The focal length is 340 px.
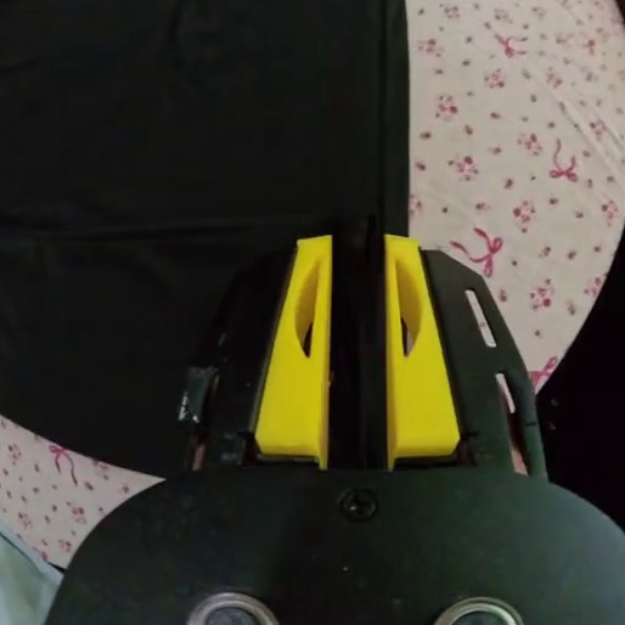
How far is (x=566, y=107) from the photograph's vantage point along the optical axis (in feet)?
0.542

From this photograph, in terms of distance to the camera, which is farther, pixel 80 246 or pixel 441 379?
pixel 80 246

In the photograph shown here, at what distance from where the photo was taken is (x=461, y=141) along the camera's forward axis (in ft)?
0.564

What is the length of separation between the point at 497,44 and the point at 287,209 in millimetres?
197

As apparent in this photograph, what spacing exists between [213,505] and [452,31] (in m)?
0.280

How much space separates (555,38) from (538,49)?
3.0 centimetres

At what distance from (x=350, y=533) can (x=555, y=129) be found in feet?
0.813

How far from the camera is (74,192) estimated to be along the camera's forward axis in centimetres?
18.9

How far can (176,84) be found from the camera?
18.4 cm

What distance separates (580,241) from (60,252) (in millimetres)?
334

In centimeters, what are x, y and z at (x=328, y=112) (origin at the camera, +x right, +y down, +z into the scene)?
(0.8, -11.6, 17.6)

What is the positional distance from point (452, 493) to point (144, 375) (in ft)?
0.587

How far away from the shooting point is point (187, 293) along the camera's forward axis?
0.600 feet

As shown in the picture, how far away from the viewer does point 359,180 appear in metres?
0.175

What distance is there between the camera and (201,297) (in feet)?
0.598

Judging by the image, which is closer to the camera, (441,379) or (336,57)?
(441,379)

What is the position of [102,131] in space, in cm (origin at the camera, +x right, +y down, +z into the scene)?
(-14.7, -11.3, 18.7)

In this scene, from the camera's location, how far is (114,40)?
0.617 feet

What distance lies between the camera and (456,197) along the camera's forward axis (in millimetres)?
173

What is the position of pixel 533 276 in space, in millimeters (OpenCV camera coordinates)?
(127, -16, 170)

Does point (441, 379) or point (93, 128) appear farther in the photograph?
point (93, 128)
